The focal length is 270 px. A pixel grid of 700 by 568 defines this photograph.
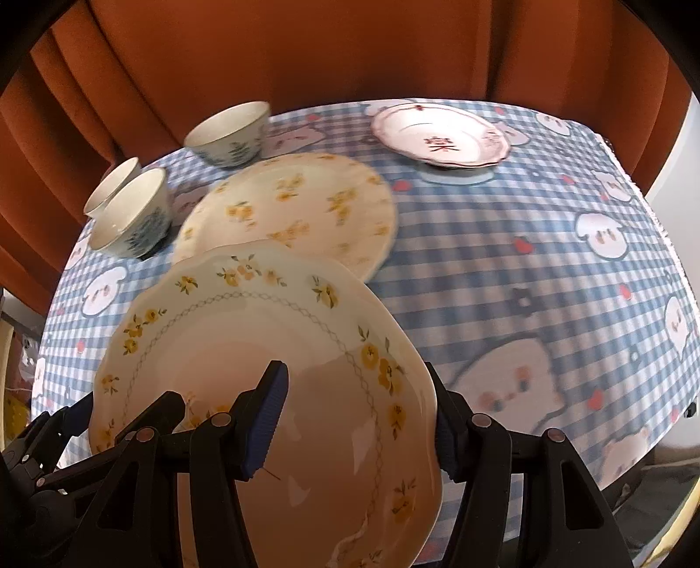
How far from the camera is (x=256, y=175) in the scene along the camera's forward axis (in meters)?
0.258

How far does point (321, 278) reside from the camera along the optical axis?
12.3 centimetres

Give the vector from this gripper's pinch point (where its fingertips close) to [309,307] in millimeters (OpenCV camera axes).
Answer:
(-20, -33, 2)

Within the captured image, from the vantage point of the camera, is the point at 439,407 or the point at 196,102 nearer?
the point at 439,407

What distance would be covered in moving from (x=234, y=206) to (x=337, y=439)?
9.58 inches

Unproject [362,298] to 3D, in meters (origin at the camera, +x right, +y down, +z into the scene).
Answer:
(0.006, -0.001, 0.112)

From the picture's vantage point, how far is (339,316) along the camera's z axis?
0.121 metres

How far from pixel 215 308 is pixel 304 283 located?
64 millimetres

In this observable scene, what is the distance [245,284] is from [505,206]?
0.873 feet

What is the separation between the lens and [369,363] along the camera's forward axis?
0.111m

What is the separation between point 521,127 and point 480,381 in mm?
453

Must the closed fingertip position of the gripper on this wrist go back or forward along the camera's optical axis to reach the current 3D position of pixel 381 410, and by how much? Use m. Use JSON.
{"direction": "back", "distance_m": 0.026}

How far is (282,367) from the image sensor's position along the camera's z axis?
4.25 inches

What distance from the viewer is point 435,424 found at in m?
0.080

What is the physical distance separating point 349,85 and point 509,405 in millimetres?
494

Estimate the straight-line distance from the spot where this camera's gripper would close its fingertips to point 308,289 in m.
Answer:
0.046

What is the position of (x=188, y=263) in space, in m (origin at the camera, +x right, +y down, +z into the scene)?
(-0.100, -0.023, 0.147)

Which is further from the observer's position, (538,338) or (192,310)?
(538,338)

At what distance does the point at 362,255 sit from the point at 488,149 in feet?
0.804

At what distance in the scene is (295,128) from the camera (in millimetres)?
365

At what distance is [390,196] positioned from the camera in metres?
0.215

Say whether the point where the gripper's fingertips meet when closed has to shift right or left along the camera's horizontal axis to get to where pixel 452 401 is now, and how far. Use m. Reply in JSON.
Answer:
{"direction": "right", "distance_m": 0.035}

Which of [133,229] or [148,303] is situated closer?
[148,303]

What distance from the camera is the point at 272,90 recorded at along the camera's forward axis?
34.3 centimetres

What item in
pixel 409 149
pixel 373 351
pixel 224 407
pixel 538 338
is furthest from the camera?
pixel 409 149

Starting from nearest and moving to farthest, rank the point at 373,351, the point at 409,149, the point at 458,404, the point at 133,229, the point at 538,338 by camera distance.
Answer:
the point at 458,404, the point at 373,351, the point at 538,338, the point at 133,229, the point at 409,149

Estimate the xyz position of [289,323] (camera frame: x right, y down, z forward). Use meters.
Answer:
(-0.030, 0.013, 0.138)
